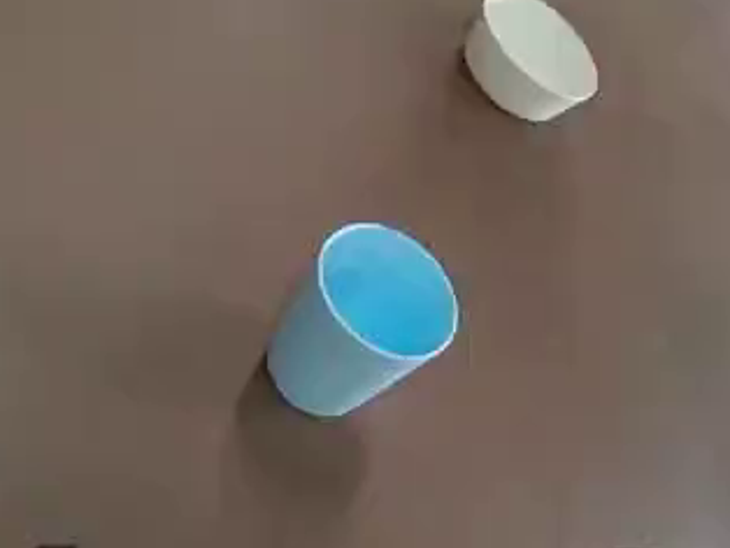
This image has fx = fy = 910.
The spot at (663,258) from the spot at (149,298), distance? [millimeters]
about 456mm
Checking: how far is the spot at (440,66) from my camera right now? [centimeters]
about 71.4cm
